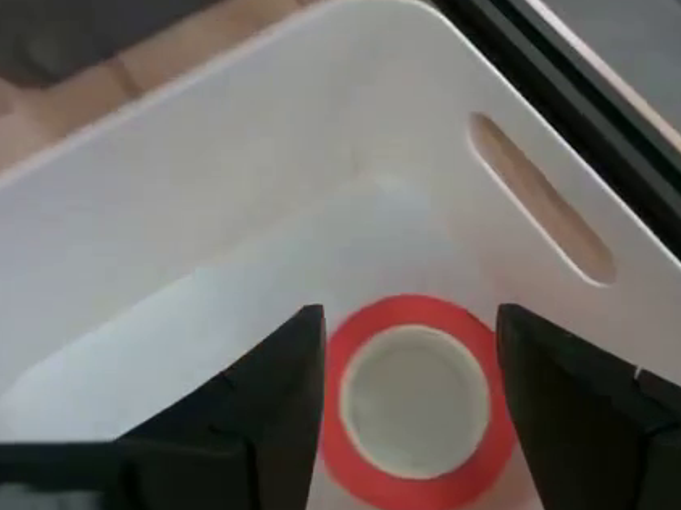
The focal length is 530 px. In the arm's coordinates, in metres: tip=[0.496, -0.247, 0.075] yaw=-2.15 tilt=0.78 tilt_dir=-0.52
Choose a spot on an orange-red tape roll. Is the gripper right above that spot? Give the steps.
Orange-red tape roll: at (434, 496)
Where the gripper would land: (418, 392)
Error right in the picture ≈ 0.002 m
Error up in the picture ≈ -0.031 m
Picture right, in the arm's axes = (cos(yaw), sin(yaw)) = (cos(-2.15), sin(-2.15)) = (-0.547, -0.837)
Picture up, in the arm's axes = (-sin(yaw), cos(yaw)) = (0.837, -0.547)
Move = error right · picture right + error up · picture up = 0.002 · (-0.547, -0.837) + (-0.031) · (0.837, -0.547) = (-0.027, 0.015) m
Goal = tip + move = (0.496, -0.247) + (-0.027, 0.015) = (0.469, -0.232) m
Distance to move = √((-0.027)² + 0.015²) = 0.031 m
Lined up (within 0.02 m)? 0.031 ≥ 0.02, so no
